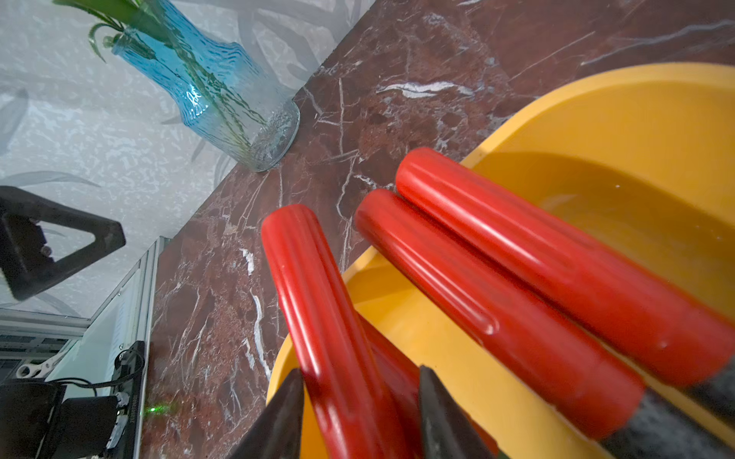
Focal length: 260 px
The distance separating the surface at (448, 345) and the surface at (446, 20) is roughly 0.320 m.
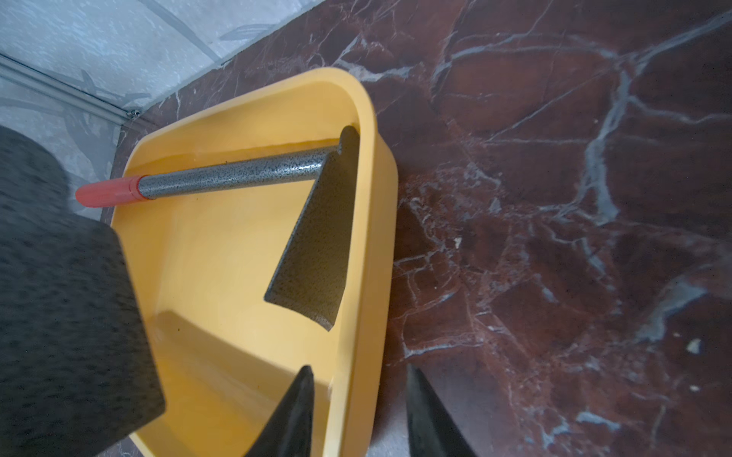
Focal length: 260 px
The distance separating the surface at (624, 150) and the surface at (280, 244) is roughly 0.241 m.
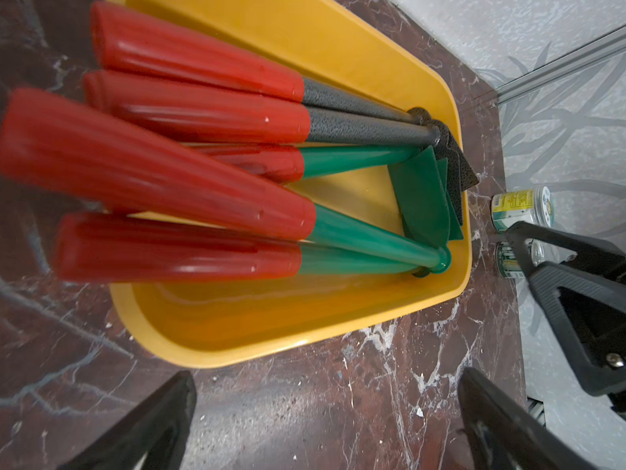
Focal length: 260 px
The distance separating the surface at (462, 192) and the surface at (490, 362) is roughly 0.355 m.
